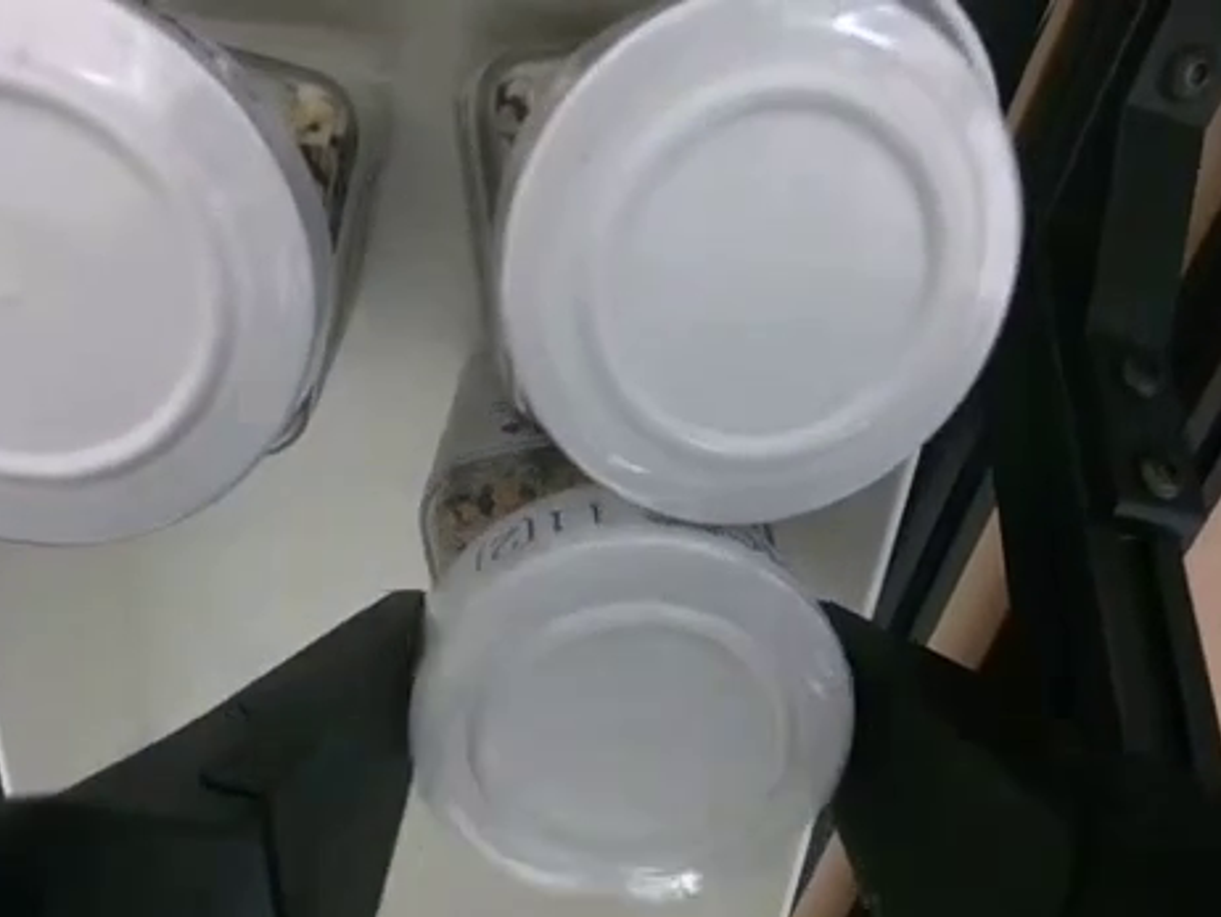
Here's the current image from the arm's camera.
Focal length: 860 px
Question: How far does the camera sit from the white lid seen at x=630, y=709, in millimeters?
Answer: It's 87mm away.

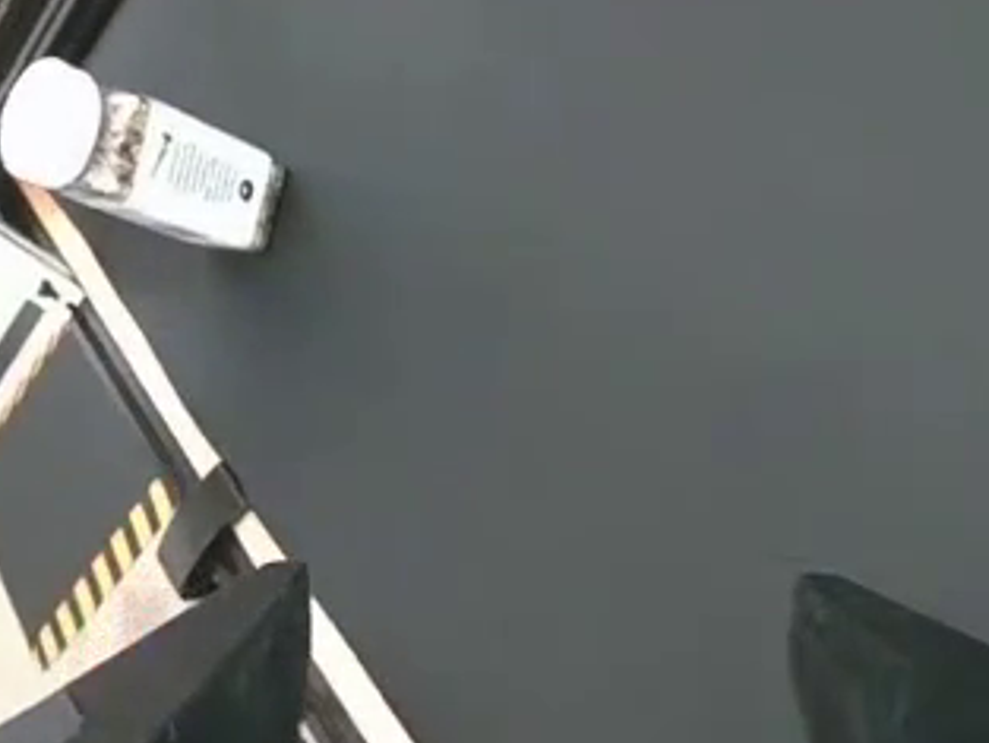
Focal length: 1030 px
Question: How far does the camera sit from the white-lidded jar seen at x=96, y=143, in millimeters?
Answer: It's 371mm away.

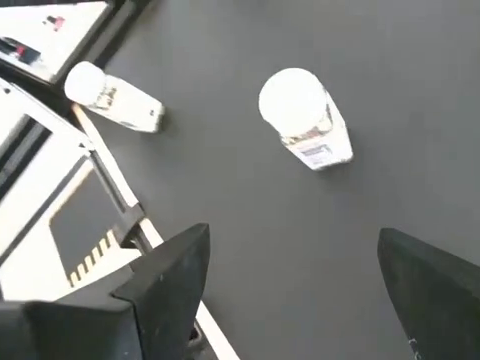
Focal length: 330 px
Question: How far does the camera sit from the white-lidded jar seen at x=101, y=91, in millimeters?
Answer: It's 356mm away.

